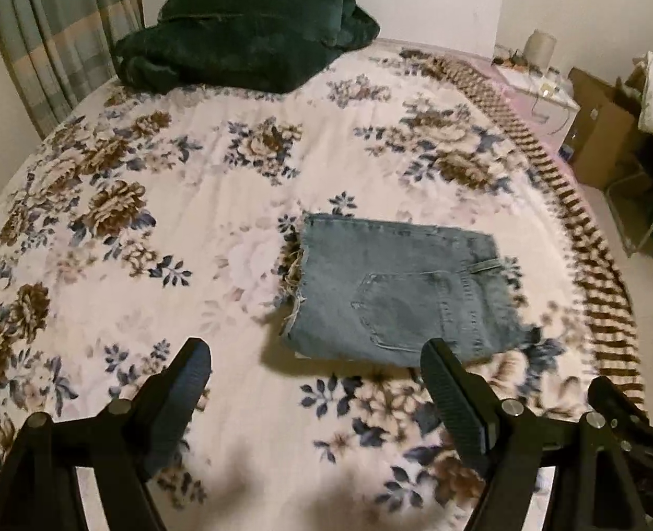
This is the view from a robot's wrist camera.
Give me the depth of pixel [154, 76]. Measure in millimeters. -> About 846 millimeters
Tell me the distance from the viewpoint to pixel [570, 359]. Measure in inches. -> About 17.2 inches
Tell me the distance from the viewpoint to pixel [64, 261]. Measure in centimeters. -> About 52.4 centimeters
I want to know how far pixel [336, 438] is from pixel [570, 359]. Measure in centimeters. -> About 43.1 centimeters
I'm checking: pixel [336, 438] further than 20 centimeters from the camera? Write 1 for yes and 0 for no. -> 1
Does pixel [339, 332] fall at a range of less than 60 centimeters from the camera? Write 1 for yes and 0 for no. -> 1
